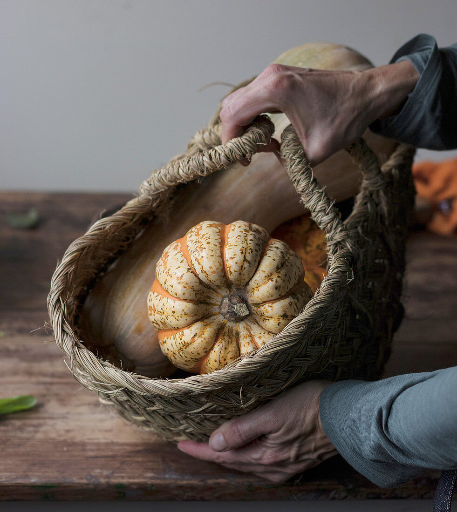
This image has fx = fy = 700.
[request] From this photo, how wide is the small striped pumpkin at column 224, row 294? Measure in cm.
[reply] Approx. 13.6 centimeters.
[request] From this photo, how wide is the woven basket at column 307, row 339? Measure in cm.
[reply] Approx. 32.4 centimeters.
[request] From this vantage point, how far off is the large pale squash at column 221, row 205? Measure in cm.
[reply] Approx. 73.6 centimeters.
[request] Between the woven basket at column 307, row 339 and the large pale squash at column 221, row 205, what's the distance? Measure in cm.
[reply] Approx. 21.4 centimeters.
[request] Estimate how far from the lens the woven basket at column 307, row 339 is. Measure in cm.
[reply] Approx. 57.6 centimeters.
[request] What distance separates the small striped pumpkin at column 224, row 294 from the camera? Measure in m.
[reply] Approx. 0.610 meters.
